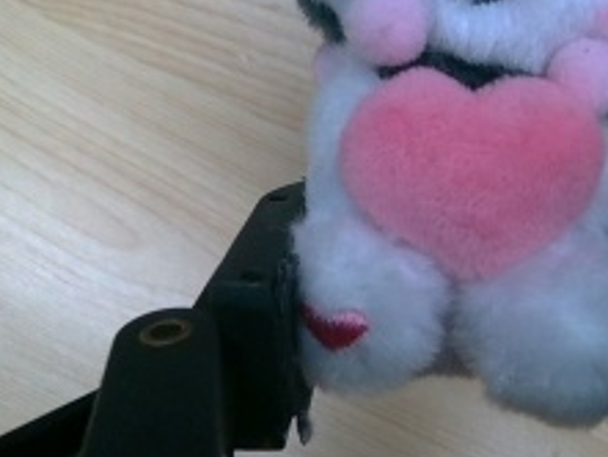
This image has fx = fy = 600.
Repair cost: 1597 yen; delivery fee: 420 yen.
### Determine whether the plush seen at (x=482, y=141) is positioned at a distance of less than 4.6 inches from the camera. Write 1 for yes and 0 for no.
1

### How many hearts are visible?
Two

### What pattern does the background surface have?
Light wood grain

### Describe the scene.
A fluffy grey-white plush toy with a big pink heart on its front fills the right side of the view, with its head mostly cut off at the top. A black gripper reaches in from the lower left beside it. The background is a light surface with a wood-grain look.

### What's the z-distance of the spot at pixel (x=67, y=425) from the camera?
2.8 inches.

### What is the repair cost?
1597 yen

